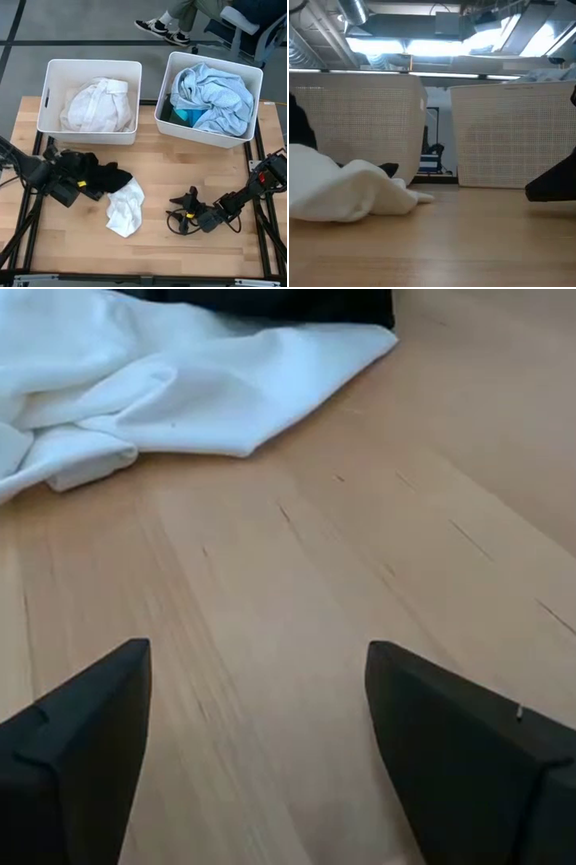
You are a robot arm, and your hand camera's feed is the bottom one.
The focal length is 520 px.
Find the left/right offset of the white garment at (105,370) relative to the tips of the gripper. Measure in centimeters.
left: 5.8 cm
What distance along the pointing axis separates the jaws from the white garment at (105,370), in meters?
0.135 m
